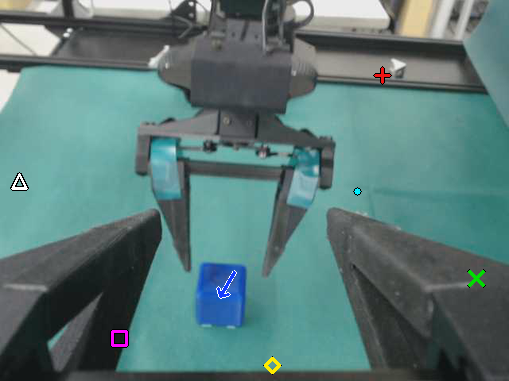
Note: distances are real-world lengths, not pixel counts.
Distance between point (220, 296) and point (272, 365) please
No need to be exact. 7 cm
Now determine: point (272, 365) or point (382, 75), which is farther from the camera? point (382, 75)
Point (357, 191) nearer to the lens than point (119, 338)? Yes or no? no
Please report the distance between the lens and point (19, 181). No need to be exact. 54 cm
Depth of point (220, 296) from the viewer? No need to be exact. 41 cm
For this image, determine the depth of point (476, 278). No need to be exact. 9 cm
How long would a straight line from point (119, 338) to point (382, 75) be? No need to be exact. 72 cm
